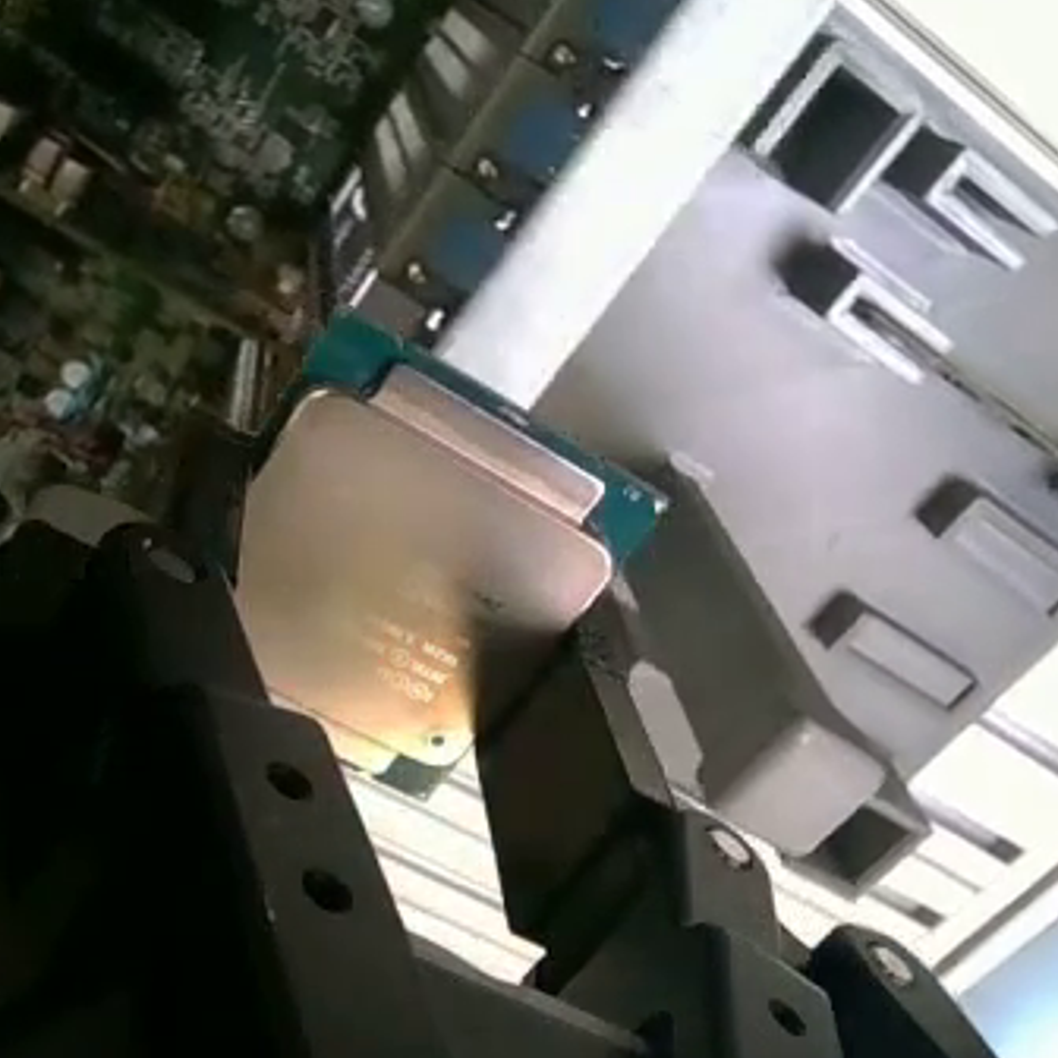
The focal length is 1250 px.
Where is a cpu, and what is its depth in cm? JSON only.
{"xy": [420, 590], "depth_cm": 14.6}
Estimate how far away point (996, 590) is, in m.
0.394
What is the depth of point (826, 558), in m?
0.389
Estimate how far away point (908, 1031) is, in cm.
10.4
